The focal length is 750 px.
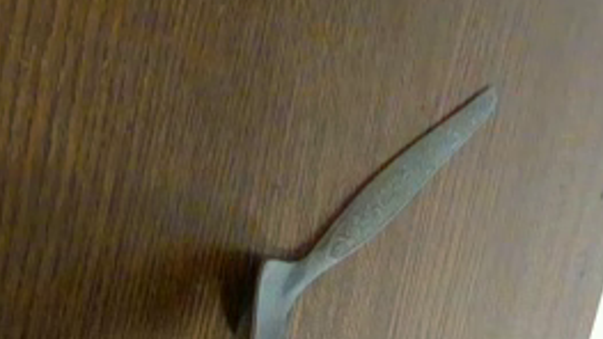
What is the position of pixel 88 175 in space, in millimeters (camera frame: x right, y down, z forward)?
(-28, 1, 94)

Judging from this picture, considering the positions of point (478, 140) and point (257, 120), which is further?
point (478, 140)

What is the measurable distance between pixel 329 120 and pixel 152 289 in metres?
0.048

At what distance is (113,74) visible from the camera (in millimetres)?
94

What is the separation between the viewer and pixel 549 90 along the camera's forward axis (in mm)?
239

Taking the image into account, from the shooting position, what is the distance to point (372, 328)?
0.173m

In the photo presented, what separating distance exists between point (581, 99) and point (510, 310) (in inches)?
3.08

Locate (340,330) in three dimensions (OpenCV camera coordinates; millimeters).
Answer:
(8, 35, 160)

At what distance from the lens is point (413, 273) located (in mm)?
185

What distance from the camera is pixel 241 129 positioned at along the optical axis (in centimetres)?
11.8

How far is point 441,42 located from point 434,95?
0.039 feet

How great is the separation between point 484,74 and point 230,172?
0.324 ft

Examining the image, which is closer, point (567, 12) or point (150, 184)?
point (150, 184)

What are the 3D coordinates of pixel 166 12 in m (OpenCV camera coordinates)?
(-0.018, -0.021, 0.100)

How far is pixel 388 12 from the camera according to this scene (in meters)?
0.148

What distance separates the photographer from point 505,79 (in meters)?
0.207

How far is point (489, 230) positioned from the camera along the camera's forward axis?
0.737 ft

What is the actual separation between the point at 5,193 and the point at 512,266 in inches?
7.75

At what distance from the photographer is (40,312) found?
91 millimetres

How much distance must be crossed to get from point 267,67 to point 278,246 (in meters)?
0.033

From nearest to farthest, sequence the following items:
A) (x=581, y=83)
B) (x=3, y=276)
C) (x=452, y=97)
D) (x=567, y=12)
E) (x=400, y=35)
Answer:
1. (x=3, y=276)
2. (x=400, y=35)
3. (x=452, y=97)
4. (x=567, y=12)
5. (x=581, y=83)

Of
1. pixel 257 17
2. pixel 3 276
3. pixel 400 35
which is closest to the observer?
pixel 3 276
